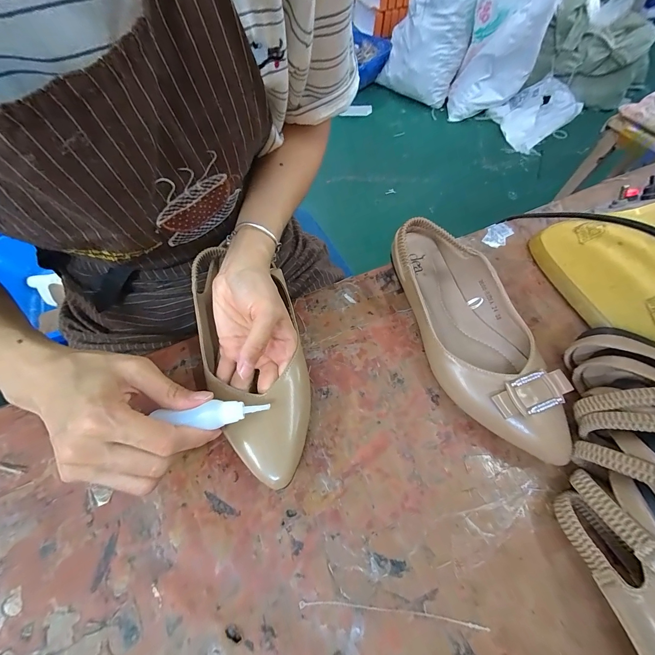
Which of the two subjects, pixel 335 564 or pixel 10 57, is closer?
pixel 10 57

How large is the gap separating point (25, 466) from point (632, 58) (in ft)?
8.363

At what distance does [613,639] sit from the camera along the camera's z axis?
0.196 metres

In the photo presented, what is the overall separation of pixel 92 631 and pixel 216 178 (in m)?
0.347

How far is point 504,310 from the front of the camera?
0.932ft

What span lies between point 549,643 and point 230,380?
28.8 cm

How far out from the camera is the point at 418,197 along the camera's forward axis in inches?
60.28

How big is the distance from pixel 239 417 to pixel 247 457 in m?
0.039

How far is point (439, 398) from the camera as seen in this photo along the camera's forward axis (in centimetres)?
27.5

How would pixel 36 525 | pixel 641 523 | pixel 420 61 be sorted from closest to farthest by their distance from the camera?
1. pixel 641 523
2. pixel 36 525
3. pixel 420 61

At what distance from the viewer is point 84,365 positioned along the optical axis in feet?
0.675

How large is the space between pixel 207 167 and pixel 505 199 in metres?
1.572

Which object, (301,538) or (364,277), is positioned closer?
(301,538)

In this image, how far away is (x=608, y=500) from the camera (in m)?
0.199

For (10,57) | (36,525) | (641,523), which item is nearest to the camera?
(10,57)

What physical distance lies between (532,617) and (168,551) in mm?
262

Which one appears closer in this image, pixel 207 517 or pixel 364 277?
pixel 207 517

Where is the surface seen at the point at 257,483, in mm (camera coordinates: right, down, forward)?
(-58, 129, 248)

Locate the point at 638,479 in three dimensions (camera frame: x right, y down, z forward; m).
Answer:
(0.201, 0.098, 0.194)

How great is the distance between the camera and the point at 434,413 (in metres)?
0.270

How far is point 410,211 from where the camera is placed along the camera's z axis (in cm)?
150.8

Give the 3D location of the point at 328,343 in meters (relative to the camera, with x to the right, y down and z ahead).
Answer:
(0.001, 0.016, 0.308)

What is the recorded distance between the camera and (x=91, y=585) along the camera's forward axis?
22.1 centimetres
